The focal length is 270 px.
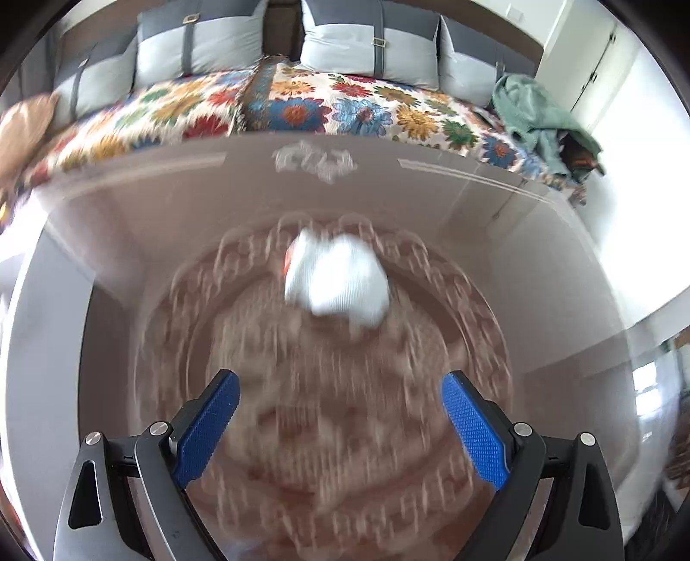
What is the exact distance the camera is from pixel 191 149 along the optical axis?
316 millimetres

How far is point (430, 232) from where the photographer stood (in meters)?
0.303

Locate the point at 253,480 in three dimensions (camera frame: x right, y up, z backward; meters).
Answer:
(-0.066, -0.141, -0.165)

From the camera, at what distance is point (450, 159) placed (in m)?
0.401

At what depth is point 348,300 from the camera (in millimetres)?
201

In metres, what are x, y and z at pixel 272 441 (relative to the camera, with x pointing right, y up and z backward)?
(-0.051, -0.111, -0.182)

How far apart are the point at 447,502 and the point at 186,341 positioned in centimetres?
27.6

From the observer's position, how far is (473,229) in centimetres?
32.3

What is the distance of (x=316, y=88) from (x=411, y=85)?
1.481 feet

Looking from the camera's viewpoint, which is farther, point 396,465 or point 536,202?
point 536,202

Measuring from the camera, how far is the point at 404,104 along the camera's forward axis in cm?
63.6

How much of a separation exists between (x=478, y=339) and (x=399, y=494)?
171 mm

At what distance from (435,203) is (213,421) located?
0.353 m

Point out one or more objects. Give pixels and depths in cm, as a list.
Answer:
- white sock [337, 281]: 20.6 cm
- floral sofa [302, 108]: 54.3 cm

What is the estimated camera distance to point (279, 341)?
0.219 metres

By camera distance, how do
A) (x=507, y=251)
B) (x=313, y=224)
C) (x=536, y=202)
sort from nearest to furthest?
1. (x=313, y=224)
2. (x=507, y=251)
3. (x=536, y=202)

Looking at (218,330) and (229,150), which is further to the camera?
(229,150)

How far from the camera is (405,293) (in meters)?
0.259
